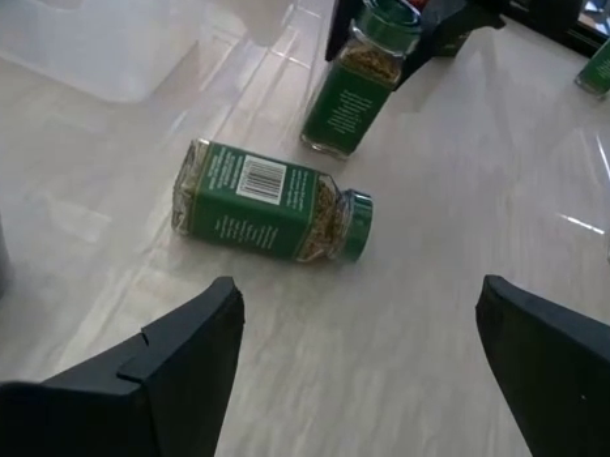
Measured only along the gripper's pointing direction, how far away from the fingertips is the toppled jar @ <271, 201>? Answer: around 11.8 centimeters
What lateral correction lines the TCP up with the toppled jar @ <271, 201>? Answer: 3.6 centimeters to the left
